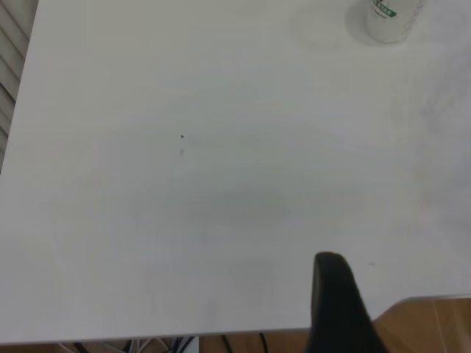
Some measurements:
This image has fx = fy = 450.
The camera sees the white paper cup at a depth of 567 mm.
